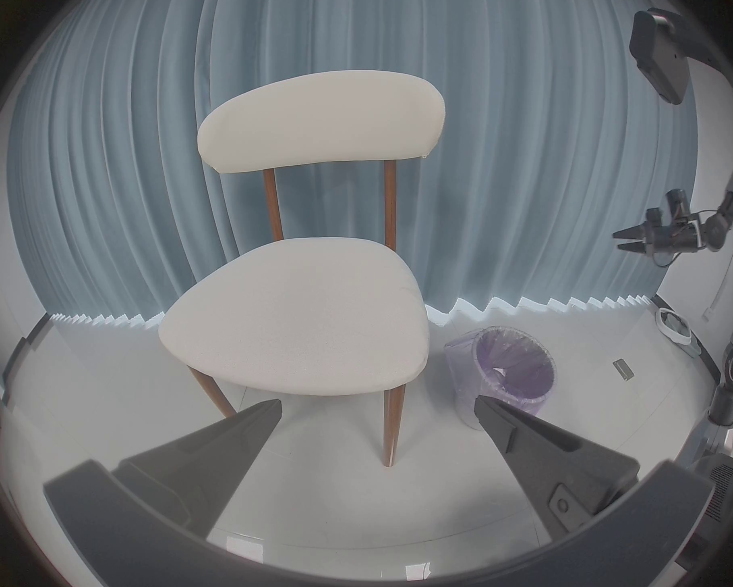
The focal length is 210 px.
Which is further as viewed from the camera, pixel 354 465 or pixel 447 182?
pixel 447 182

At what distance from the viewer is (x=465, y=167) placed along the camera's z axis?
1.778 feet

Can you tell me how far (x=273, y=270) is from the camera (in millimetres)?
353

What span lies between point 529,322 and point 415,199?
32.12 inches

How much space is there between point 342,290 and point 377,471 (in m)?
0.473

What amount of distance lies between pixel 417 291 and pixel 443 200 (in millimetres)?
502

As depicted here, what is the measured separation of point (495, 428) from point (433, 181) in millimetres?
702

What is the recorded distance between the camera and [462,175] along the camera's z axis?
562mm

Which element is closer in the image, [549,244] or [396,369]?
[396,369]

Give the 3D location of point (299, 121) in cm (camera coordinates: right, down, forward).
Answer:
(-12.0, -30.5, 29.8)

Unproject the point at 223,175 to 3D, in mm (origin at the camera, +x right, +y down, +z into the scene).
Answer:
(-416, -342, 486)

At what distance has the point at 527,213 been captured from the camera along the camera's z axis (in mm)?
672

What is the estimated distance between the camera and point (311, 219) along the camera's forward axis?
2.178 ft

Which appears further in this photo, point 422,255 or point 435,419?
point 422,255

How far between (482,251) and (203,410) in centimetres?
119.5

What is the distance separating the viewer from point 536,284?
84.3 cm

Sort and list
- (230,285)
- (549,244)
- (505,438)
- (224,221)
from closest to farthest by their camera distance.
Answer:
(505,438) → (230,285) → (224,221) → (549,244)

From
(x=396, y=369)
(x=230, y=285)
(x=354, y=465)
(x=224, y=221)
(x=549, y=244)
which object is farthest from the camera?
(x=549, y=244)

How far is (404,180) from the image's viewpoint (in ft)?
1.895

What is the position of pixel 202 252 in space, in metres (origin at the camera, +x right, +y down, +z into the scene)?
(-0.608, -0.152, 0.649)

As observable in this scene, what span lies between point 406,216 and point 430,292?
1.217 feet

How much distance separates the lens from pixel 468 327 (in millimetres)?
845

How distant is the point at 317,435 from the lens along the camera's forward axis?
1.660ft
